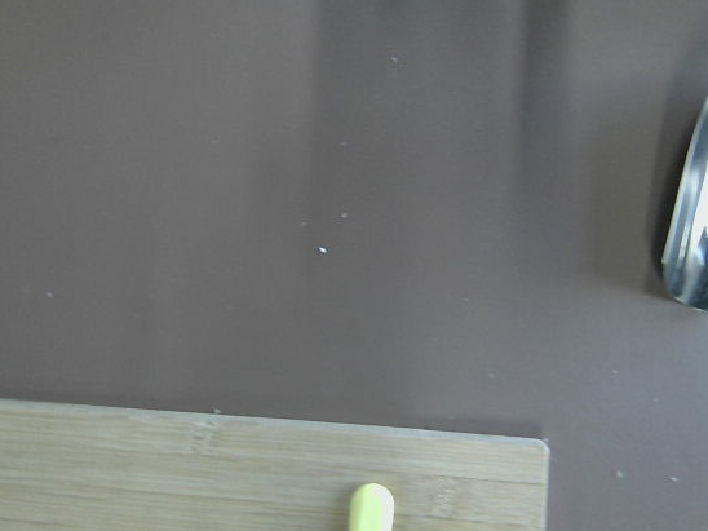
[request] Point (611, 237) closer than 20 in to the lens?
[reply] yes
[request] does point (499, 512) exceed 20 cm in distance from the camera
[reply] yes
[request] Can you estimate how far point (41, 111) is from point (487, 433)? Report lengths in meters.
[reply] 0.326
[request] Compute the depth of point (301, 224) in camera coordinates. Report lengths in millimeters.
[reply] 348
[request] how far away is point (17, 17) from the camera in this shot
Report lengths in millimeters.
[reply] 370
